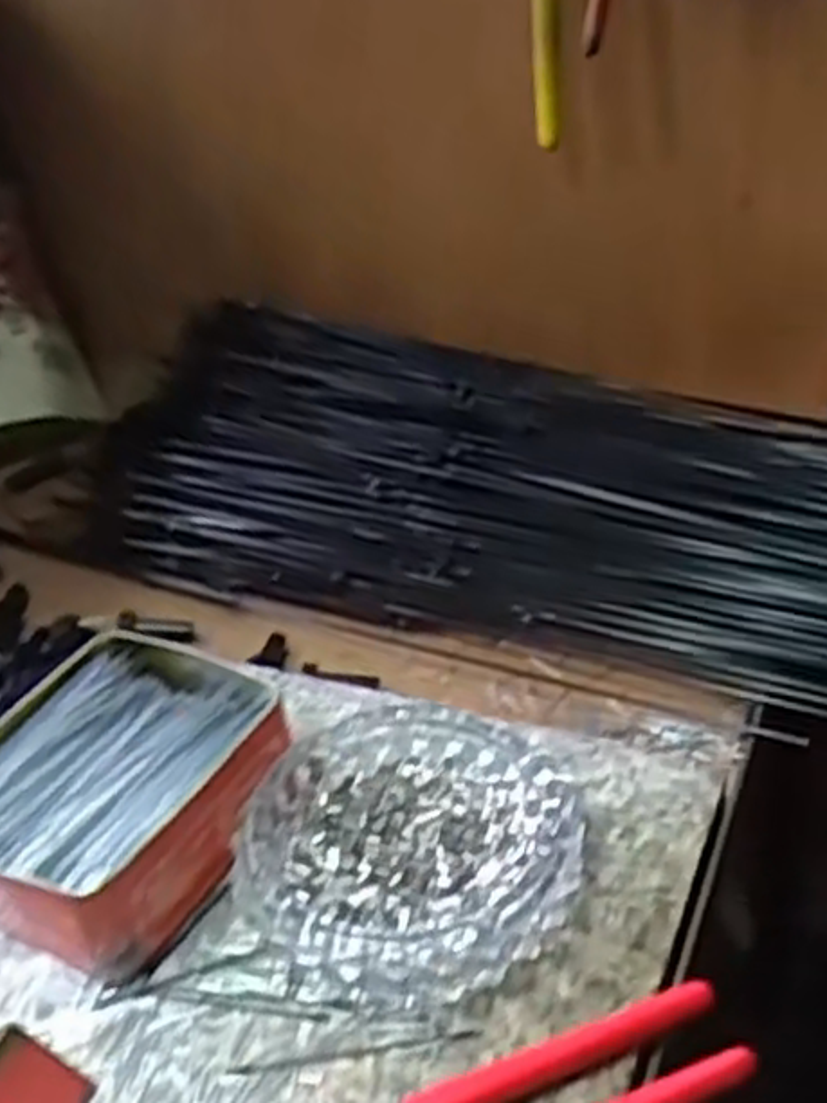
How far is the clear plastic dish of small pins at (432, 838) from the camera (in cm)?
45.4
